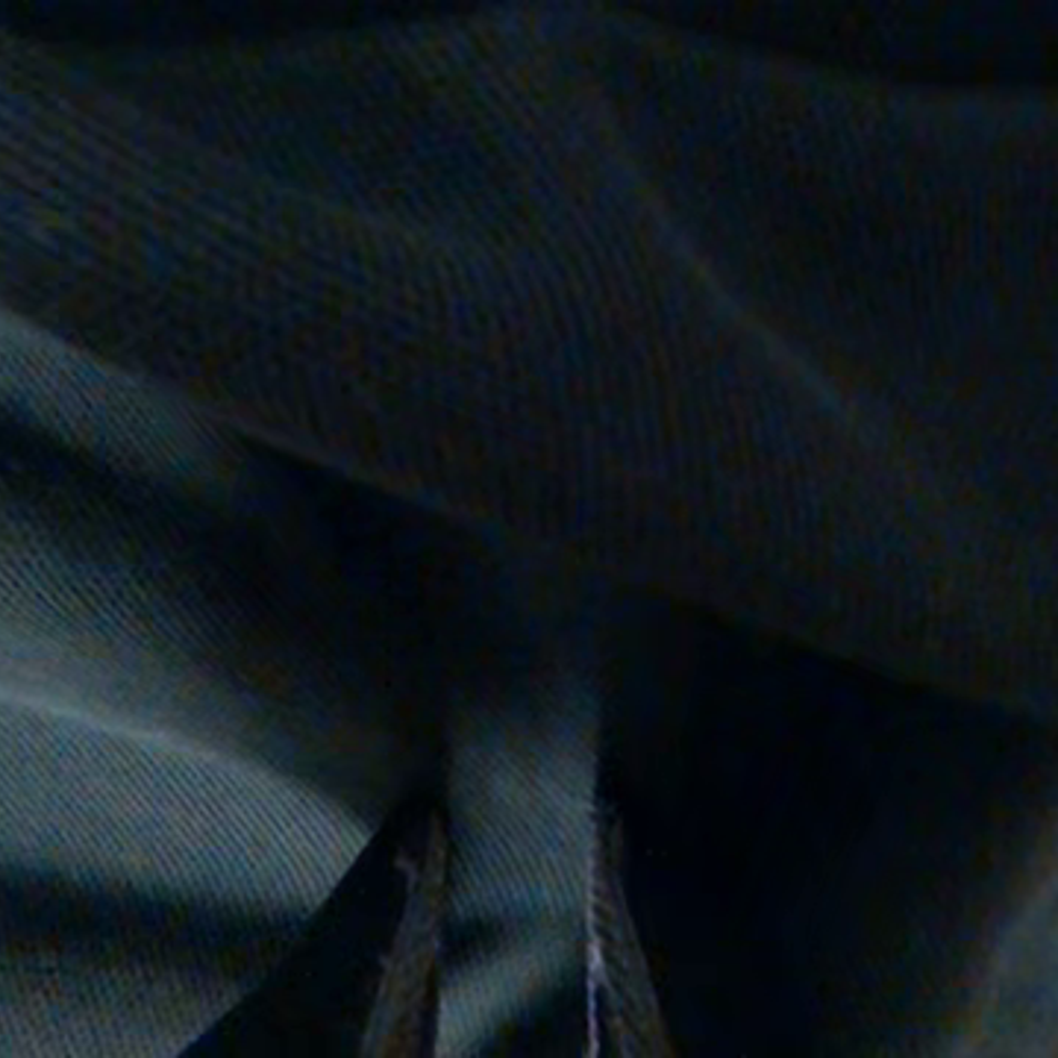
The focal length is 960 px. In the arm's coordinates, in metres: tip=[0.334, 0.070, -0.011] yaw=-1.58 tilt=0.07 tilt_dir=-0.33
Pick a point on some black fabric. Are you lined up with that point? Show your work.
Black fabric: at (715, 427)
Spot straight below the gripper: (518, 855)
Offset right in the image: about 0.016 m
Offset up in the image: about 0.046 m
Image right, in the arm's axes = (cos(yaw), sin(yaw)) = (cos(-1.58), sin(-1.58)) = (-0.009, -1.000)
Image up, in the arm's axes = (-sin(yaw), cos(yaw)) = (1.000, -0.009)
Move = offset right * image right + offset up * image up = 0.016 * (-0.009, -1.000) + 0.046 * (1.000, -0.009) = (0.046, -0.016) m
Goal = tip + move = (0.334, 0.070) + (0.046, -0.016) = (0.380, 0.054) m
Length of the move = sqrt(0.046^2 + (-0.016)^2) = 0.049 m
Lined up (within 0.02 m)? 0.049 >= 0.02, so no
